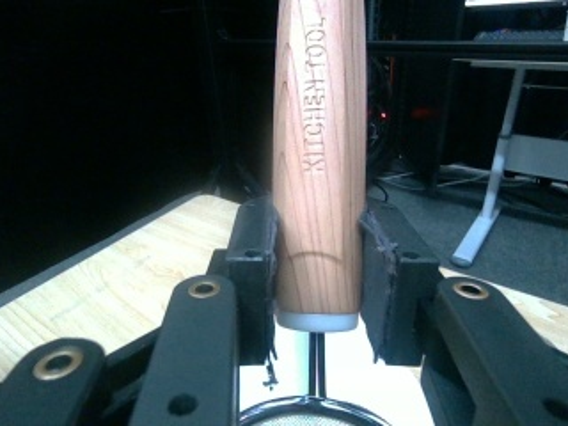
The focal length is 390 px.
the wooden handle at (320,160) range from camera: 0.09 metres
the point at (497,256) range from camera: 1.43 metres
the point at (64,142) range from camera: 1.19 metres
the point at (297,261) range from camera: 0.09 metres
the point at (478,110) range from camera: 1.85 metres
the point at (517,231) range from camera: 1.56 metres
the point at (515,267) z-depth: 1.37 metres
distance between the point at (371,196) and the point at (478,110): 0.64 metres
